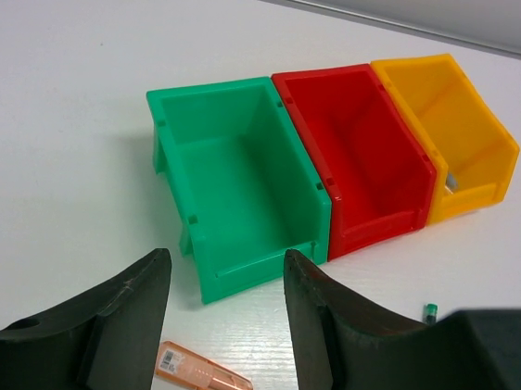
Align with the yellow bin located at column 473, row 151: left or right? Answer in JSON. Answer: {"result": "right"}
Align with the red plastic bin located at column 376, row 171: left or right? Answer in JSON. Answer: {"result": "right"}
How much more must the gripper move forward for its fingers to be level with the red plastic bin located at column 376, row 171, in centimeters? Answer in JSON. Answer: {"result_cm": 20.5}
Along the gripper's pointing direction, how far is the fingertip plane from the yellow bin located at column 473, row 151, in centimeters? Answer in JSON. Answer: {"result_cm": 23.6}
